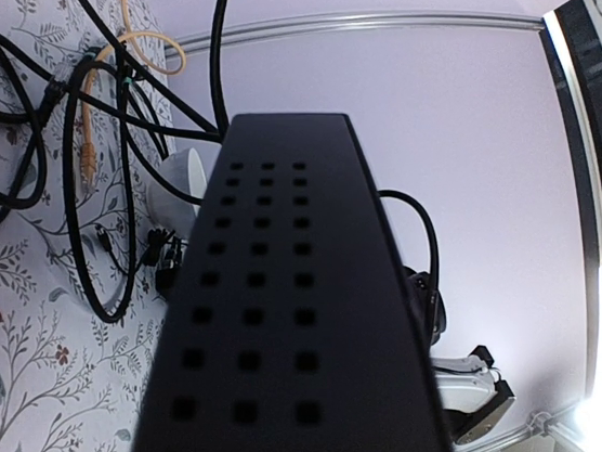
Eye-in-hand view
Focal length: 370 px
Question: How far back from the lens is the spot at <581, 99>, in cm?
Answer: 157.8 centimeters or so.

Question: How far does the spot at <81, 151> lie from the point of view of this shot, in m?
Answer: I'd estimate 0.264 meters.

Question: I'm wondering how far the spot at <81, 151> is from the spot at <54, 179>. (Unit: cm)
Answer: Roughly 5.6 centimeters in a straight line.

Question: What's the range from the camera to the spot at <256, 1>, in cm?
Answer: Approximately 60.2 centimeters.

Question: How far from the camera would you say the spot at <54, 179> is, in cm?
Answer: Somewhere near 21.7 centimeters.

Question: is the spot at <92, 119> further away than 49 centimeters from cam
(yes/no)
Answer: No

